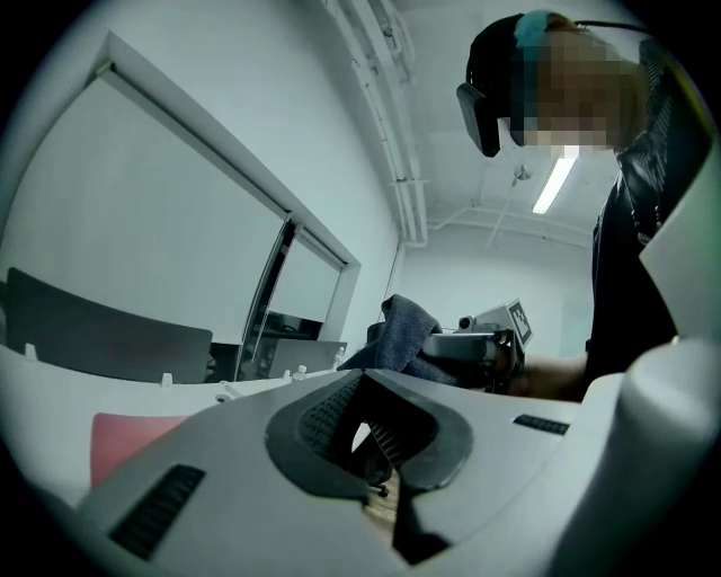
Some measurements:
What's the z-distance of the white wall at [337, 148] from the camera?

roughly 1.09 m

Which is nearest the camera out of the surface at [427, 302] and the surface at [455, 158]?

the surface at [455, 158]

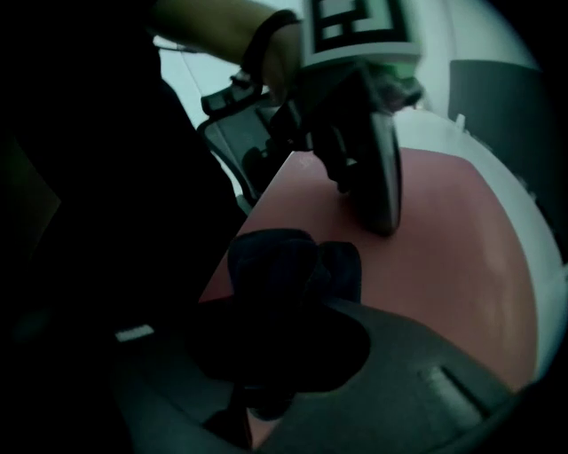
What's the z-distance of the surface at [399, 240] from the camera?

roughly 0.11 m

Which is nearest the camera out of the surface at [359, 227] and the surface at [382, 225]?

the surface at [382, 225]

